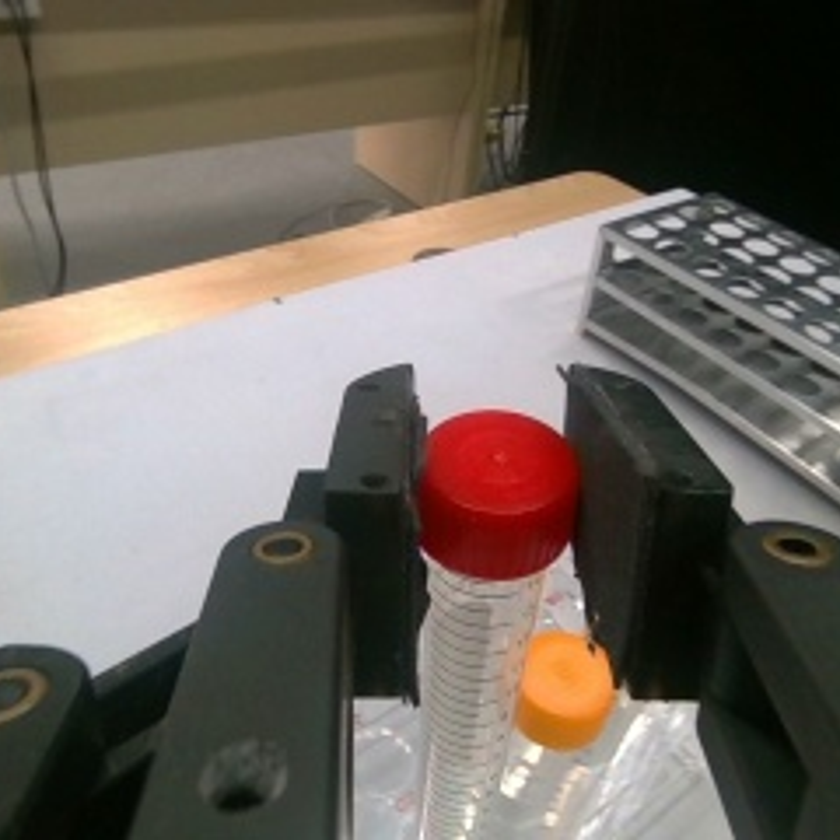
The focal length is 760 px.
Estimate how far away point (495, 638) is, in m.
0.11
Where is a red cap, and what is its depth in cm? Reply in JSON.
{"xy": [498, 484], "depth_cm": 9.5}
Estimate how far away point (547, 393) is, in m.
0.42
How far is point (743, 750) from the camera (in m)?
0.07
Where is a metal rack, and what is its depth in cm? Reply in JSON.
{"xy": [754, 316], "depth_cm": 36.7}
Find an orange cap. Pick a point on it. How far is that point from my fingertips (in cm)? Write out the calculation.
Where the fingertips would meet: pixel (480, 433), depth ~ 11.2 cm
Orange cap: pixel (565, 705), depth ~ 14.4 cm
Forward = object depth - fingertip depth = 14.4 - 11.2 = 3.2 cm
Right of the fingertips ~ 1.9 cm
Down from the fingertips ~ 5.2 cm
Straight-line distance = sqrt(forward**2 + right**2 + down**2) = sqrt(3.2**2 + 1.9**2 + 5.2**2) = 6.4 cm
